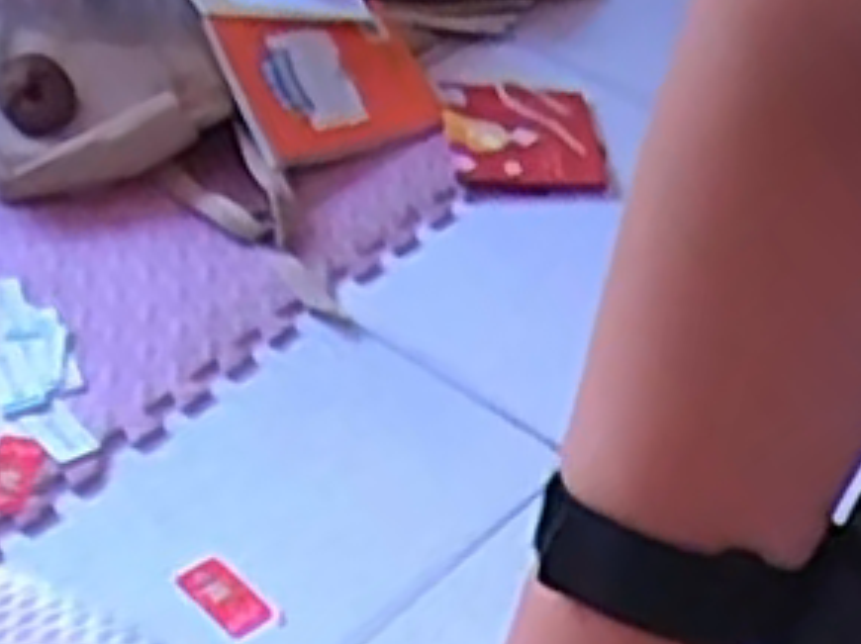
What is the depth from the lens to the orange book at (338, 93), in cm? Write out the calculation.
Edge pixels: (230, 92), (435, 92)
Physical size across the view ≈ 20.9 cm
Size in pixels = 435 - 230 = 205 px
Focal length ≈ 1700 px
Distance from the camera = focal length * physical size / size in pixels = 1700 * 20.9 / 205 = 173.3 cm
